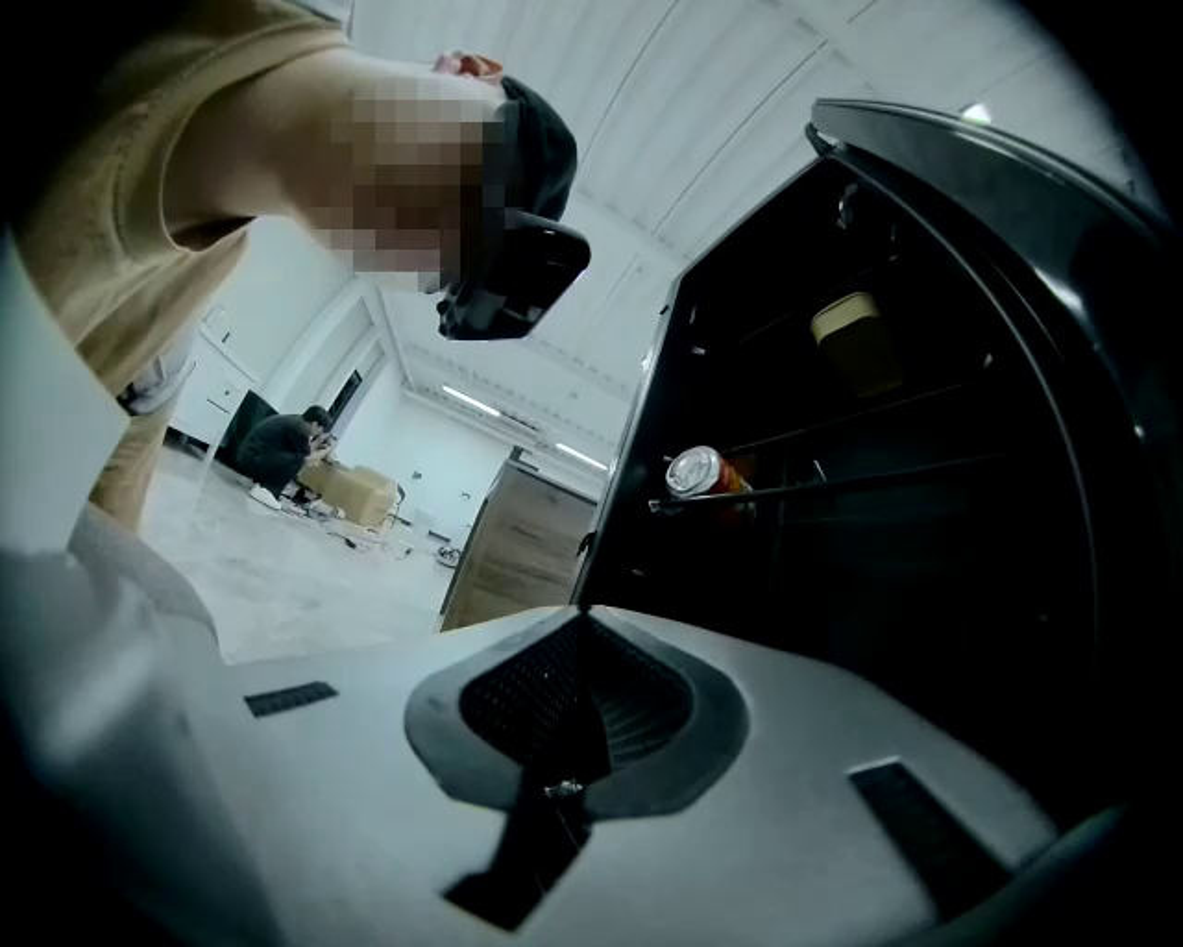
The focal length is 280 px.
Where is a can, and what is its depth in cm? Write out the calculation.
Position in the image: (701, 476)
Opposite edges: (665, 475), (735, 468)
Apparent size = √((735 − 665)² + (475 − 468)²) = 70 px
True size ≈ 7.0 cm
Distance = focal length × true size ÷ apparent size = 280 × 7.0 ÷ 70 = 28.0 cm
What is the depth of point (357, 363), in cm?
188.1
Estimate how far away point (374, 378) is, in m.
2.193
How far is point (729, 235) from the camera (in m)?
0.335
